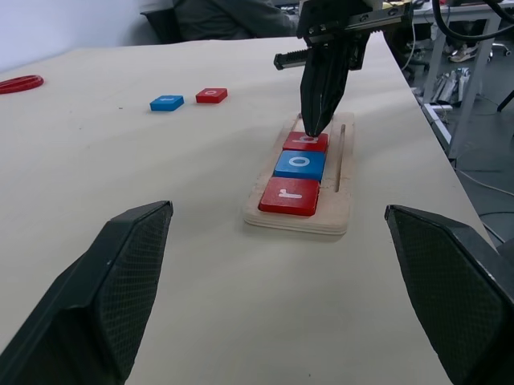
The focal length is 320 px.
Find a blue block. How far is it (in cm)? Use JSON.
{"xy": [300, 164], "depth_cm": 20.2}
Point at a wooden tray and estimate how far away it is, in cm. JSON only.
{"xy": [331, 216], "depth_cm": 16.5}
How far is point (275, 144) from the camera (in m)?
0.232
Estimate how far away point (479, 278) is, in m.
0.061
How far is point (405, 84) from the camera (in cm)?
35.4
